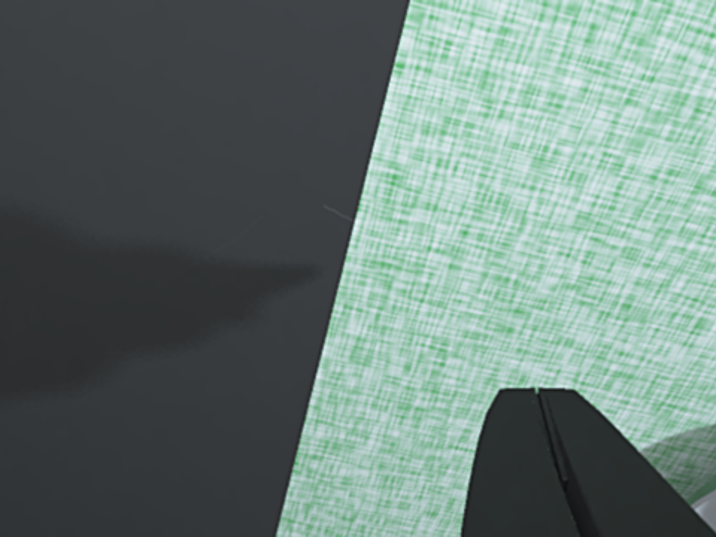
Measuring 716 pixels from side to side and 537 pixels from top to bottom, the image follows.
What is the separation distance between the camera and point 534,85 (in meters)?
0.211

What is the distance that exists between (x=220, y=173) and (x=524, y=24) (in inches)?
4.21

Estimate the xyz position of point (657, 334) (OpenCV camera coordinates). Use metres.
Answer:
(0.111, 0.025, 0.258)

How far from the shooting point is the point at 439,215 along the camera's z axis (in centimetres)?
23.8

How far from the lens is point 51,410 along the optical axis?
306 mm

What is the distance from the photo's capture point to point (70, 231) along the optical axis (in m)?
0.255

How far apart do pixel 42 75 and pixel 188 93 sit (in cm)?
4.5

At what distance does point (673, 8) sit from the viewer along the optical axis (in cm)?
19.5

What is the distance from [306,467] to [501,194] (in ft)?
0.507

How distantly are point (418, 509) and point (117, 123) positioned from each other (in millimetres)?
209

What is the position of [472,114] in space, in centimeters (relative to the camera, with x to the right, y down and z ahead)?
(3.5, -4.8, 21.8)

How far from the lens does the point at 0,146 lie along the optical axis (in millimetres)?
239

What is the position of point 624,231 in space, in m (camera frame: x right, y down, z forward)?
(0.090, -0.012, 0.235)

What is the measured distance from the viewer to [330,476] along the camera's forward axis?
31.4 centimetres

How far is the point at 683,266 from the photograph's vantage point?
9.48 inches

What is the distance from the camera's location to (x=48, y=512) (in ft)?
1.130

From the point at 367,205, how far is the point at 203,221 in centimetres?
5.8
